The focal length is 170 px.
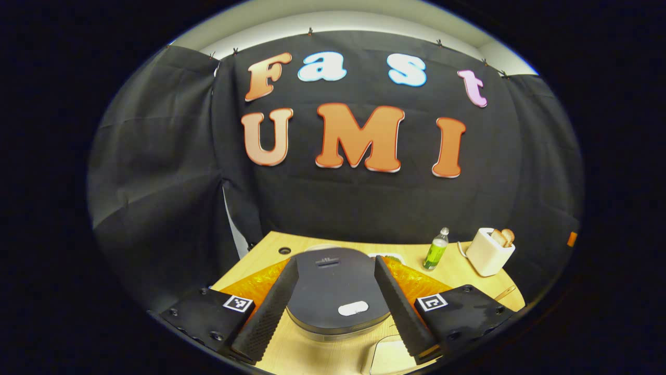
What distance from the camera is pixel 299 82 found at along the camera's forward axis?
63.6cm

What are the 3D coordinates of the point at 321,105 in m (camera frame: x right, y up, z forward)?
(-0.051, 0.430, 0.652)

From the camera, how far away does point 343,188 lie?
2.474 ft

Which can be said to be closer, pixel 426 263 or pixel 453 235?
pixel 426 263

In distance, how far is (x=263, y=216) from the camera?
0.99 m

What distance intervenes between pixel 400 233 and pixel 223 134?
121.6 centimetres

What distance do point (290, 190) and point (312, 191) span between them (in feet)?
0.40

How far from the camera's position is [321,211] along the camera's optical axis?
2.687ft

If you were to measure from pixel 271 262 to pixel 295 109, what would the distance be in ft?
2.54

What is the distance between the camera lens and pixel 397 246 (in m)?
0.72

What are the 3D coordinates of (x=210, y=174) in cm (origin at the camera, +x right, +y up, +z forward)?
(-74.8, 11.3, 81.4)

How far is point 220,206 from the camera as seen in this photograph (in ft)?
3.00

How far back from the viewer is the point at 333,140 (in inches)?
27.13

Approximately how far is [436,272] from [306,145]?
83.5 centimetres

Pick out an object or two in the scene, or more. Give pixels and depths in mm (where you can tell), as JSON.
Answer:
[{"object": "white button", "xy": [353, 308]}, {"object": "rice cooker", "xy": [333, 292], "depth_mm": 255}]

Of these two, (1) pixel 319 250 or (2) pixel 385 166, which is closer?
(1) pixel 319 250

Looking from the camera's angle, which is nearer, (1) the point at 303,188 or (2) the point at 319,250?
(2) the point at 319,250

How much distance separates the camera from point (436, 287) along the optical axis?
7.7 cm
